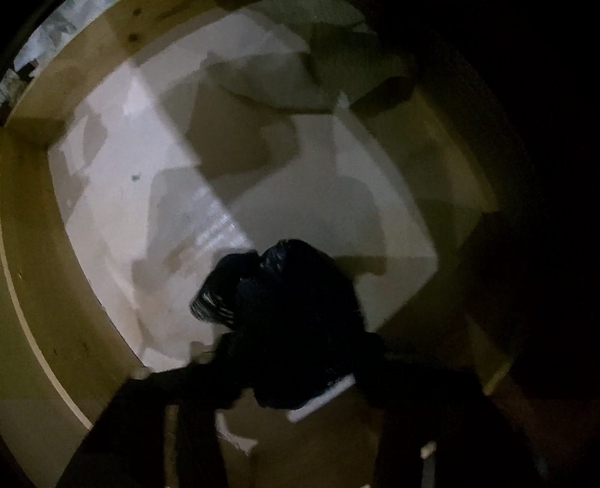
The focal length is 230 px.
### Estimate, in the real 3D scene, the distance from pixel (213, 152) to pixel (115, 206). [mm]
~116 millimetres

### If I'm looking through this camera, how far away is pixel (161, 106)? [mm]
~175 millimetres

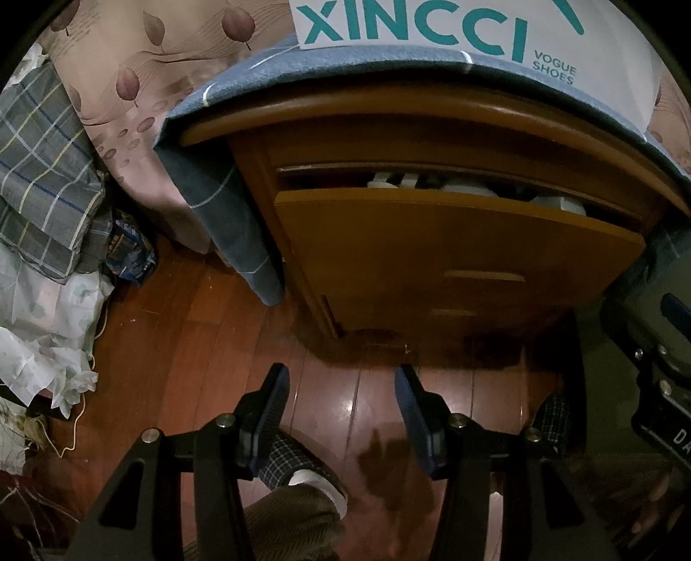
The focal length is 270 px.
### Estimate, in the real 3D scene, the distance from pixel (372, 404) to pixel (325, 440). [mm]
~114 millimetres

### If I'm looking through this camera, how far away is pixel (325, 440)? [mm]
~455 millimetres

